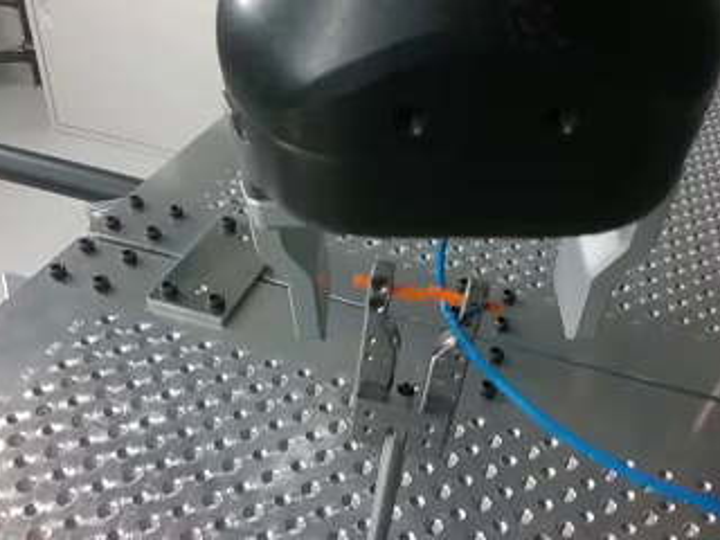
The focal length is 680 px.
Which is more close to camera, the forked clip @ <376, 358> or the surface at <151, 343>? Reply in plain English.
Between the forked clip @ <376, 358> and the surface at <151, 343>, the one more in the foreground is the forked clip @ <376, 358>.
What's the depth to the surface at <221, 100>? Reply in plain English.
The surface at <221, 100> appears at a camera distance of 70.0 in.
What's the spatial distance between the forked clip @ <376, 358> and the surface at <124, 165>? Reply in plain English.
A straight line from the forked clip @ <376, 358> to the surface at <124, 165> would be 70.9 in long.
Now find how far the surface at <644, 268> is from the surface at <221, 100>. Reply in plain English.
Between the surface at <221, 100> and the surface at <644, 268>, the distance is 57.6 in.
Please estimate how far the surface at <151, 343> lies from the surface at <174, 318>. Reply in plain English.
Measured point to point, the surface at <151, 343> and the surface at <174, 318> are 0.9 in apart.
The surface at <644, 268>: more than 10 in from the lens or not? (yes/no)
Yes
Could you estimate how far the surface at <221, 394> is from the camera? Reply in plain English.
The z-distance from the camera to the surface at <221, 394> is 14.4 in.
